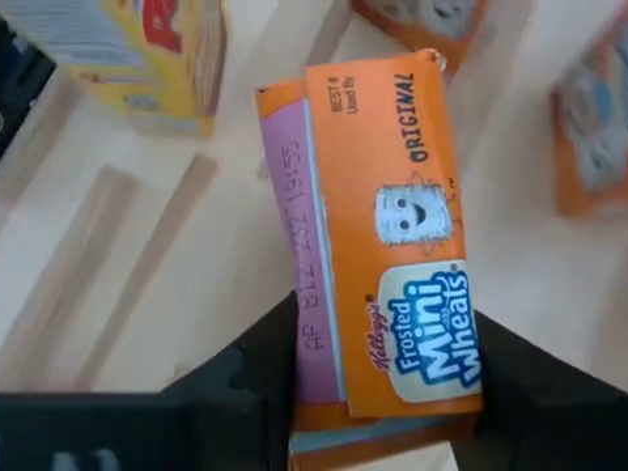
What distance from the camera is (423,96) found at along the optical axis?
0.08 metres

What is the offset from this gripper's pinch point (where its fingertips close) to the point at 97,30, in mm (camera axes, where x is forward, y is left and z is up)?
(37, 87, 89)

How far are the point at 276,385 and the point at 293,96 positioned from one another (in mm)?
52

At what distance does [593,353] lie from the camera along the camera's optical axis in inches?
7.74

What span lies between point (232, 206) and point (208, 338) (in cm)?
6.8

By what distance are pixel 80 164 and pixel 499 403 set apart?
235 mm

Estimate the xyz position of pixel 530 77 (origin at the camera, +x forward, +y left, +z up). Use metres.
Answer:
(0.227, -0.118, 0.086)

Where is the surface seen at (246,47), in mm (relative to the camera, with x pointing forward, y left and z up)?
(238, 38, 106)

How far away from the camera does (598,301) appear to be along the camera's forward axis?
201 mm

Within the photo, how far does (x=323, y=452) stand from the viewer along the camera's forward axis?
0.08m

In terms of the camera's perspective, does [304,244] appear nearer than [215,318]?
Yes

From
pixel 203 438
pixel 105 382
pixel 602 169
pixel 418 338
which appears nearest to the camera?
pixel 203 438

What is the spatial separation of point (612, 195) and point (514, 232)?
0.157 ft

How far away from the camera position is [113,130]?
234 millimetres

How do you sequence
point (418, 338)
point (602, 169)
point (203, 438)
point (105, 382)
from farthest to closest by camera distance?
1. point (105, 382)
2. point (602, 169)
3. point (418, 338)
4. point (203, 438)

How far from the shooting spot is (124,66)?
168 millimetres

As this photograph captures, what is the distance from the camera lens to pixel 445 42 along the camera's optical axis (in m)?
0.21

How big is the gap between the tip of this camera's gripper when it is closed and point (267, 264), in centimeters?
11.3

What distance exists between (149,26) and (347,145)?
12.1cm

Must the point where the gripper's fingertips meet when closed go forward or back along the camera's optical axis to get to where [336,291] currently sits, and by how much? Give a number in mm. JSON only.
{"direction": "back", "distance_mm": 35}

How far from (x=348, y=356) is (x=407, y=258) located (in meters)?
0.02

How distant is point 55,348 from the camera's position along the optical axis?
0.21m

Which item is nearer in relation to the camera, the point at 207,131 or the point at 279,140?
the point at 279,140

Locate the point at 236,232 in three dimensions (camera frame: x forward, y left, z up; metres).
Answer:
(0.220, 0.040, 0.002)

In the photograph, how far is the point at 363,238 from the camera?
0.241 feet

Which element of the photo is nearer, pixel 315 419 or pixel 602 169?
pixel 315 419

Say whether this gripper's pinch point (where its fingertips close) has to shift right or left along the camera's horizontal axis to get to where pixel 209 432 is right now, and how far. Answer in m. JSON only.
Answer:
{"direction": "left", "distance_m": 0.024}
